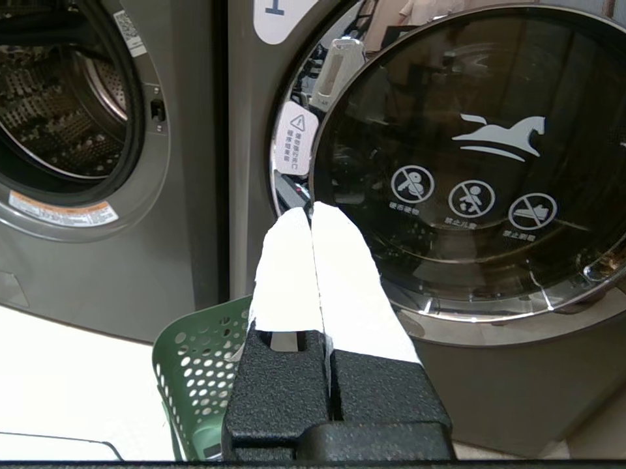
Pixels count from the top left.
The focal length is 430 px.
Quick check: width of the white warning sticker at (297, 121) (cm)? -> 5.0 centimetres
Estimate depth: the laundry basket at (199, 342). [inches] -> 28.3 inches
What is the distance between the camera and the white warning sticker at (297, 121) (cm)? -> 54.8 centimetres
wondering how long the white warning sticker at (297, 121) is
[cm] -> 9.4 centimetres
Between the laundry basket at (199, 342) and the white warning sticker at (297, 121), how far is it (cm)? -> 40.2 centimetres
